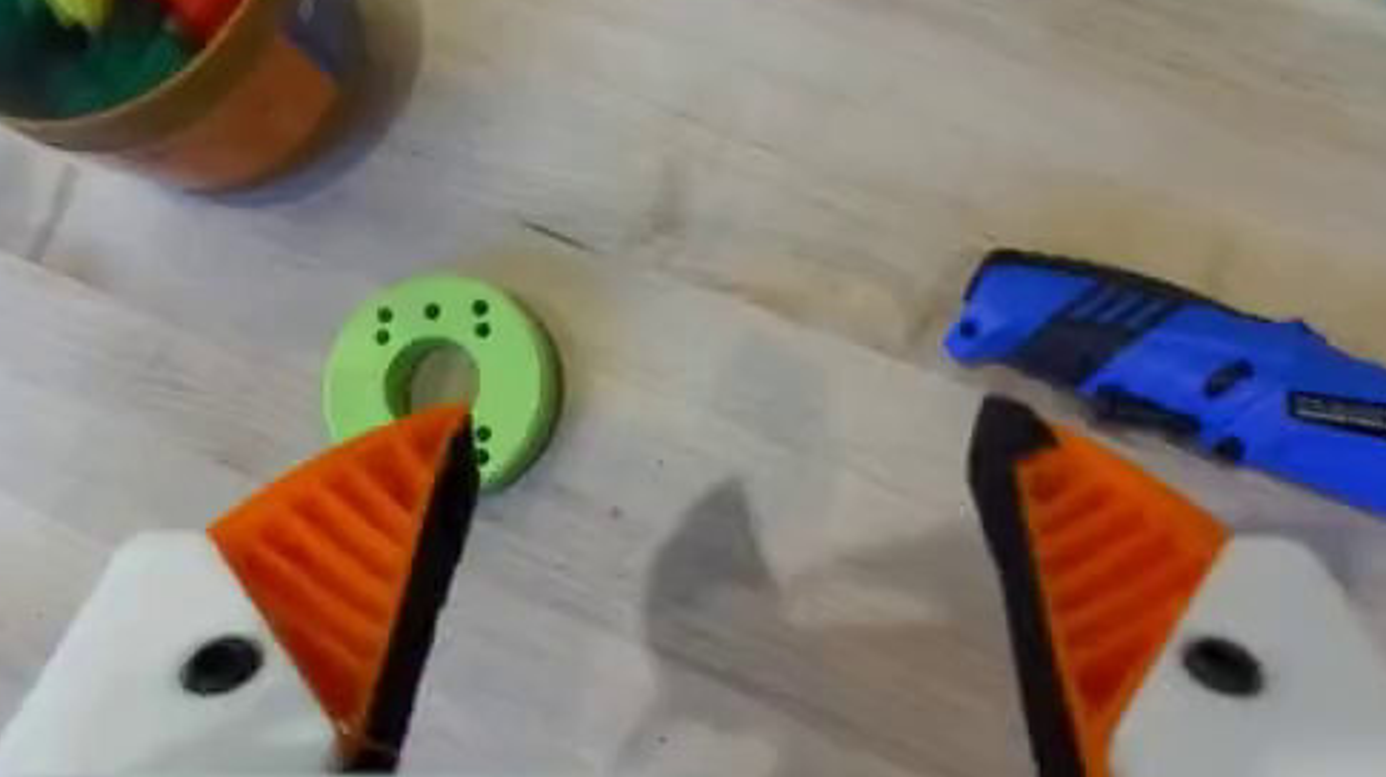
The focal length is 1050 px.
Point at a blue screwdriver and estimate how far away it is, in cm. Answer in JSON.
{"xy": [1258, 404], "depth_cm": 33.6}
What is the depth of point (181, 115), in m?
0.357
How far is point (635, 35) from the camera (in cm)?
43.3
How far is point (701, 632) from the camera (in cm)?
38.7
